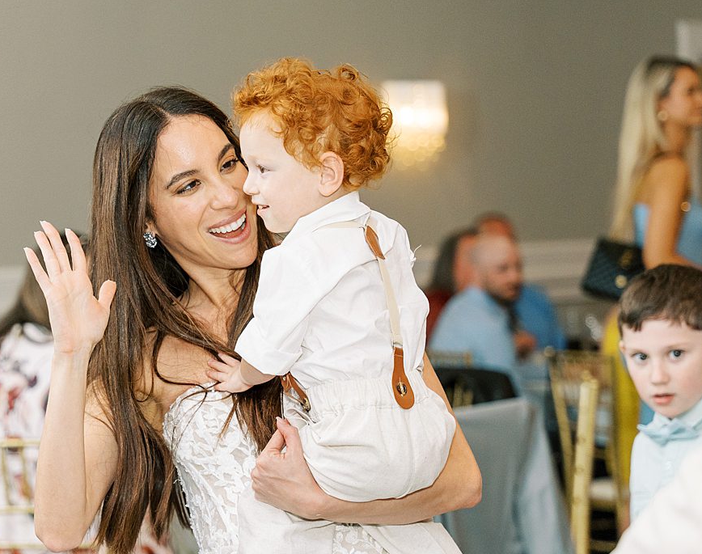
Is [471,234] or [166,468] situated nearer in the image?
[166,468]

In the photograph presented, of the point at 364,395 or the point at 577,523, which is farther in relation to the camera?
the point at 577,523

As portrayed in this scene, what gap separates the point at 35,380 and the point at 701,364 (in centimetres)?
210

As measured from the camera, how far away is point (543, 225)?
8134 mm

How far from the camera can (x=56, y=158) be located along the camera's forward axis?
19.6 feet

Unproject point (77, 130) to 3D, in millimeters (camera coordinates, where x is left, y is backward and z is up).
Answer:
(1190, -6021, 636)

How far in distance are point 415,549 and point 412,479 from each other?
0.14 metres

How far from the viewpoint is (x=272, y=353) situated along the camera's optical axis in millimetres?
1722

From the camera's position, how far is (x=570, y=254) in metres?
8.22

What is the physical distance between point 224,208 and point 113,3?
14.6 feet

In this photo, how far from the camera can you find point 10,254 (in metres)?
5.83

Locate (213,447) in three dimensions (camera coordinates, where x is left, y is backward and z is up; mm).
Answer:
(181, -1817, -225)

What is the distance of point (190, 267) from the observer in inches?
79.5

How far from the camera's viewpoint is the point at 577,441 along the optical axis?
4.56m

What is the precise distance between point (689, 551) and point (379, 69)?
6.49 metres

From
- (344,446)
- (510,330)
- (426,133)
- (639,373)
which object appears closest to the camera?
(344,446)

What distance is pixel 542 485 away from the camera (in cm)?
397

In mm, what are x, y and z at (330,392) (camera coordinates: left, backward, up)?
(26, -1759, -147)

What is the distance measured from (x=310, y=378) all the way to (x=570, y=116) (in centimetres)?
670

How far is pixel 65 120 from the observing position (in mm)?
5986

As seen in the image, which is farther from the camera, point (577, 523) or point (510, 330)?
point (510, 330)

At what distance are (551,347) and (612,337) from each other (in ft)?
5.40

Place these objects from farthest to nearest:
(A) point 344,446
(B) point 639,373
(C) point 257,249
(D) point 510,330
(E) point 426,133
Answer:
(E) point 426,133 > (D) point 510,330 > (B) point 639,373 > (C) point 257,249 > (A) point 344,446
